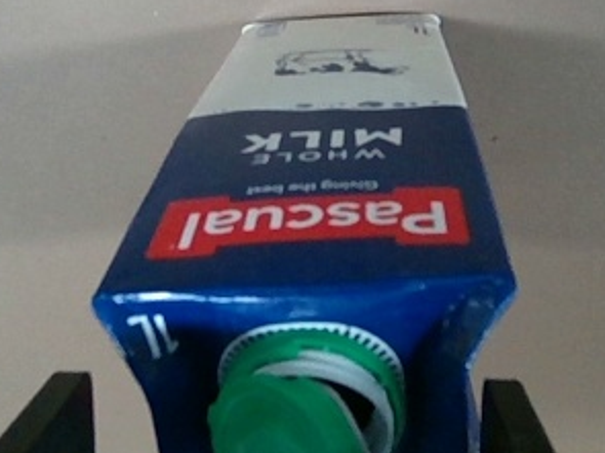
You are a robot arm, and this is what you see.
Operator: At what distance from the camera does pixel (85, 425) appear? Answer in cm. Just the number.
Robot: 16.0
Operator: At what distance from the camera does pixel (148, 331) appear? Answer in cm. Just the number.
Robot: 13.2
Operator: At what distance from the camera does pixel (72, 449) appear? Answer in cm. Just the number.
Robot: 15.1
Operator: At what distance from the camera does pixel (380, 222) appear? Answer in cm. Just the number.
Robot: 14.3
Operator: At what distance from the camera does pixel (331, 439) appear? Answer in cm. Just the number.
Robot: 11.6
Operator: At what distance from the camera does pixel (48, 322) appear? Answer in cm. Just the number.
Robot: 36.9
